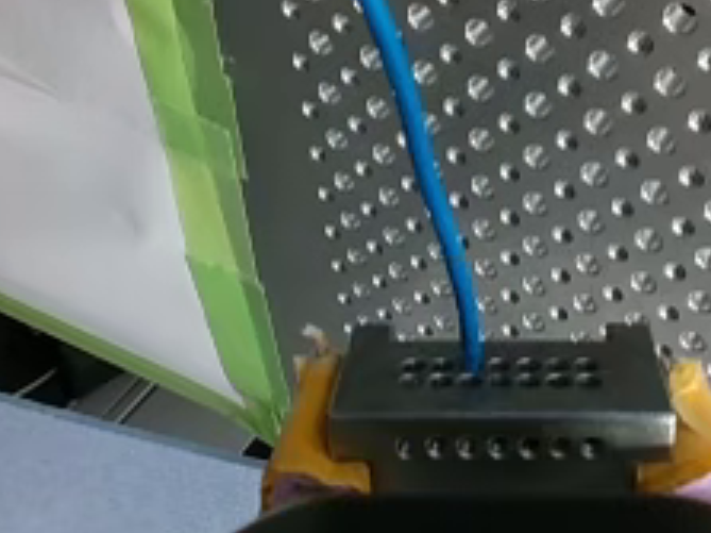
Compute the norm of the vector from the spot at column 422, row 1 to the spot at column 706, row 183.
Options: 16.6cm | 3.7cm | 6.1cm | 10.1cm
10.1cm
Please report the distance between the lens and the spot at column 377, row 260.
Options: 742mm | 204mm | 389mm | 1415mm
389mm
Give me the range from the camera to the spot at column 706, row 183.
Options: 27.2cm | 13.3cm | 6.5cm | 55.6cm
27.2cm
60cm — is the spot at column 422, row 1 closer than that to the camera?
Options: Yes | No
Yes
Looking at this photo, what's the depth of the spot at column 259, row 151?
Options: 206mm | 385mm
385mm
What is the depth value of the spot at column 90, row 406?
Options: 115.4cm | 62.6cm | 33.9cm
115.4cm
